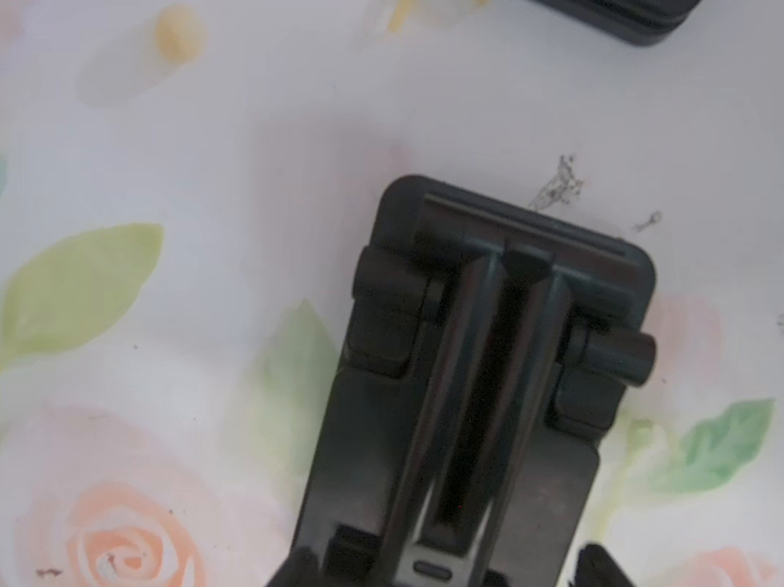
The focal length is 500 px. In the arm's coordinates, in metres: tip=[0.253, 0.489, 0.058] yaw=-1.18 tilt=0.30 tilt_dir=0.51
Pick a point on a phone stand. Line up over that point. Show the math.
Phone stand: at (471, 431)
Where the gripper would land: (451, 515)
Gap right in the picture ≈ 0.003 m
Gap up in the picture ≈ 0.018 m
Picture right, in the arm's axes = (cos(yaw), sin(yaw)) = (cos(-1.18), sin(-1.18)) = (0.381, -0.925)
Picture up, in the arm's axes = (-sin(yaw), cos(yaw)) = (0.925, 0.381)
Move = gap right × picture right + gap up × picture up = 0.003 × (0.381, -0.925) + 0.018 × (0.925, 0.381) = (0.018, 0.004) m
Goal = tip + move = (0.253, 0.489) + (0.018, 0.004) = (0.271, 0.493) m
Distance to move = √(0.018² + 0.004²) = 0.018 m
Lined up before the move (within 0.02 m)? 0.018 < 0.02, so yes
